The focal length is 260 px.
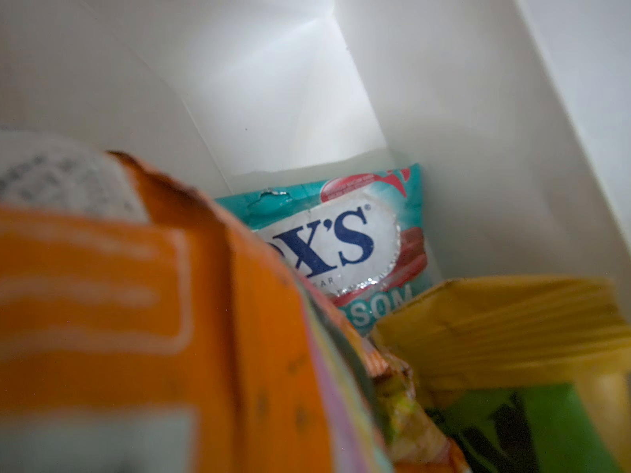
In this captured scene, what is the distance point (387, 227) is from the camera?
0.386 ft

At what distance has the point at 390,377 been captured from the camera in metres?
0.087

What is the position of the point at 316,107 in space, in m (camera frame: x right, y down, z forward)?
(0.000, -0.054, 0.119)

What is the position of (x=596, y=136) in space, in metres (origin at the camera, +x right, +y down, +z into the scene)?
(0.066, -0.022, 0.063)

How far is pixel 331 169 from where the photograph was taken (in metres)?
0.127

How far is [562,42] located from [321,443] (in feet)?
0.306

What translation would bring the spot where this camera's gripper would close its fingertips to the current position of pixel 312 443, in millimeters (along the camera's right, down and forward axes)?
(2, -17, -45)

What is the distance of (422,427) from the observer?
0.084 metres

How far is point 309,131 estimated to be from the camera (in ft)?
0.400

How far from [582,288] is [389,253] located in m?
0.062

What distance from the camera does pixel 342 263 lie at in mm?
113

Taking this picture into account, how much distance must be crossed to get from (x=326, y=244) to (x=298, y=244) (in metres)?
0.012

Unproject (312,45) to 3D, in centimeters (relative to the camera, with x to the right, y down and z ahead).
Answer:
(-0.1, -7.5, 11.2)

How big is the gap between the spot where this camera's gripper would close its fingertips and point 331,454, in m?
0.046

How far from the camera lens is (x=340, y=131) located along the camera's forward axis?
0.123 meters

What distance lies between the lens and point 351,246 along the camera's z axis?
114mm

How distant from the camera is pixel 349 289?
0.112 meters

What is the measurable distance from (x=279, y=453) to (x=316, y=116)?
11.5 centimetres

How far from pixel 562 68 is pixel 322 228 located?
81 millimetres

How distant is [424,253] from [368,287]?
0.108ft
